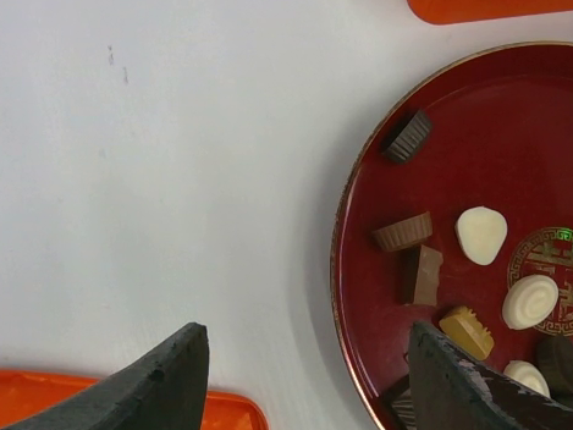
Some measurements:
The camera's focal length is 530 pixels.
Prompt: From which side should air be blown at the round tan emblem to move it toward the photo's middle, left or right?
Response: Right

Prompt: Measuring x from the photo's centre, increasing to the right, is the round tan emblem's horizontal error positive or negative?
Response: Positive

